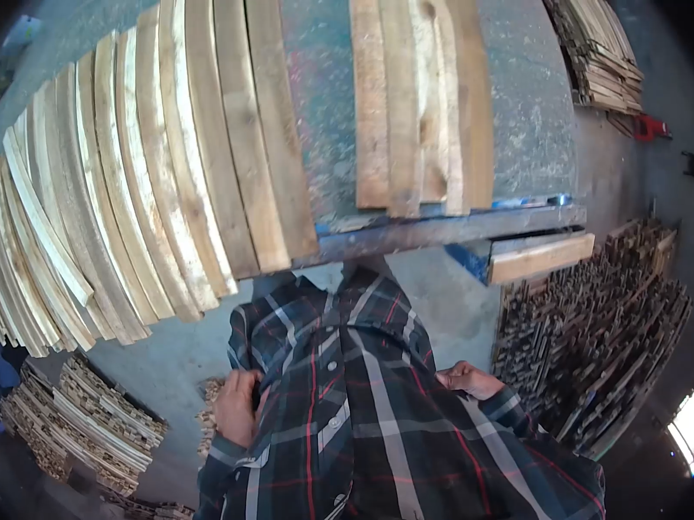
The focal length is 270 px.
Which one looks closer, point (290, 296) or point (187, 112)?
point (187, 112)

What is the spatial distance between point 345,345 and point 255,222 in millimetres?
207

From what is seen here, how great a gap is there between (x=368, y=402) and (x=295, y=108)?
373 mm

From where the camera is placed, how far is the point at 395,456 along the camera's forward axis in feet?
0.517

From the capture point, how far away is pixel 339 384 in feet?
0.817

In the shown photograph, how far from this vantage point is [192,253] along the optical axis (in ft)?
1.173

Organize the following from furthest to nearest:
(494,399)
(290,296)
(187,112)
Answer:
1. (290,296)
2. (494,399)
3. (187,112)

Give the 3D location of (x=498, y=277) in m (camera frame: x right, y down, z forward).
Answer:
(0.310, 0.033, 0.483)

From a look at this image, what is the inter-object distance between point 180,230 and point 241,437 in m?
0.307

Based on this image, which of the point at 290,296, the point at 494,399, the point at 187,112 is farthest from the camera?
the point at 290,296

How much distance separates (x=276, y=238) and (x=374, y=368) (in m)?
0.221

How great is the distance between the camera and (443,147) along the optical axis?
0.353 meters

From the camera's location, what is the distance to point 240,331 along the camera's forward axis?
461 millimetres

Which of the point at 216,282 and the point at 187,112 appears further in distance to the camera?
the point at 216,282

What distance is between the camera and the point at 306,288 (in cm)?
54.8

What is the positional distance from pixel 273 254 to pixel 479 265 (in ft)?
1.349

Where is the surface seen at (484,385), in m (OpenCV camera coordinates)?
(0.209, 0.185, 0.332)

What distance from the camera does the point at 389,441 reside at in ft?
0.570

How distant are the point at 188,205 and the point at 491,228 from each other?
509 mm

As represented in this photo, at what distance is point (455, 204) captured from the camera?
38.8 centimetres

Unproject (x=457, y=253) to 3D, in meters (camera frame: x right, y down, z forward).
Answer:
(0.264, -0.017, 0.603)

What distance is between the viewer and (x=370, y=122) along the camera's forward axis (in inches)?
13.05

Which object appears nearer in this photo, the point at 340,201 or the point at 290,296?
the point at 340,201
